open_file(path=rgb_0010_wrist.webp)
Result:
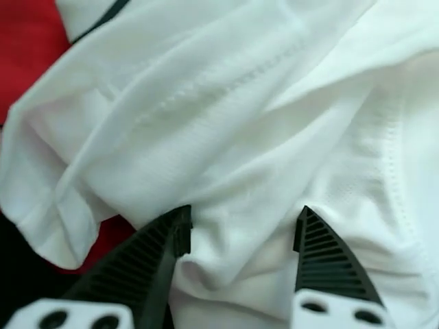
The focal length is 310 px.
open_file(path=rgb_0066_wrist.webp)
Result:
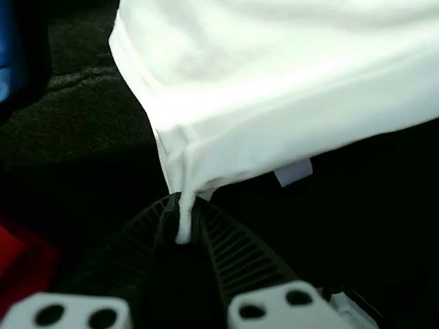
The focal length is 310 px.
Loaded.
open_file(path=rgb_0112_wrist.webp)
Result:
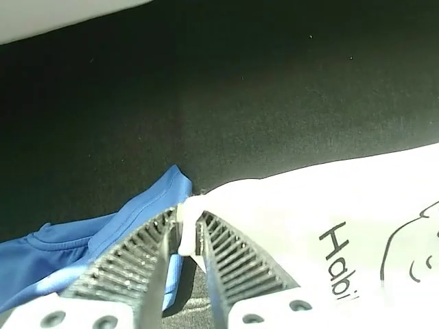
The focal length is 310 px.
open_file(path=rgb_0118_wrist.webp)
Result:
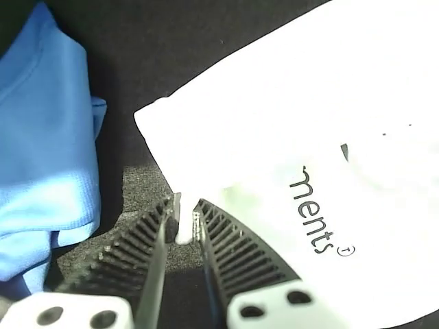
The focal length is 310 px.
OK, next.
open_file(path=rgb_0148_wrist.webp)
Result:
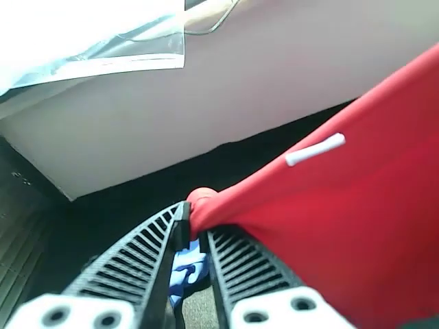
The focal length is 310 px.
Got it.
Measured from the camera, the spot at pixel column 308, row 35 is 48.8 cm away.
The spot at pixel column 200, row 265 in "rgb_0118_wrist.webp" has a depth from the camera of 19.6 cm.
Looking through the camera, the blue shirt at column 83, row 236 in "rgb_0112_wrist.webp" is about 27.5 cm away.
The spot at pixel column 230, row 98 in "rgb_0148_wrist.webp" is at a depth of 56.1 cm.
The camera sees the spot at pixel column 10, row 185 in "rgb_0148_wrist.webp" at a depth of 62.2 cm.
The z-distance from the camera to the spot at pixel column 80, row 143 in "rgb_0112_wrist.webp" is 30.6 cm.
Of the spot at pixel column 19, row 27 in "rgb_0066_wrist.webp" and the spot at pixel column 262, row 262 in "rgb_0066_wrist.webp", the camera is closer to the spot at pixel column 262, row 262 in "rgb_0066_wrist.webp".
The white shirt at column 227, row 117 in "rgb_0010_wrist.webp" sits 14.0 cm from the camera.
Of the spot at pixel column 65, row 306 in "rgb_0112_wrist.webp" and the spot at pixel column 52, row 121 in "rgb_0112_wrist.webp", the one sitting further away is the spot at pixel column 52, row 121 in "rgb_0112_wrist.webp".
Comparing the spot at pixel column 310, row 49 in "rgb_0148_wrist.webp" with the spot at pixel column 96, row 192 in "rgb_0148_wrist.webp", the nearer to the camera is the spot at pixel column 310, row 49 in "rgb_0148_wrist.webp".
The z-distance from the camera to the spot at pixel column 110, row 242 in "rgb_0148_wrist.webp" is 57.8 cm.
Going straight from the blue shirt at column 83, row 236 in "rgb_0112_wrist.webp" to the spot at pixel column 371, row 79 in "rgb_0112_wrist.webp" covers 27.7 cm.
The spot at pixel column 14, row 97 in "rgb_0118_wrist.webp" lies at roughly 15.5 cm from the camera.
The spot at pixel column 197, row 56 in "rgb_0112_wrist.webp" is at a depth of 29.6 cm.
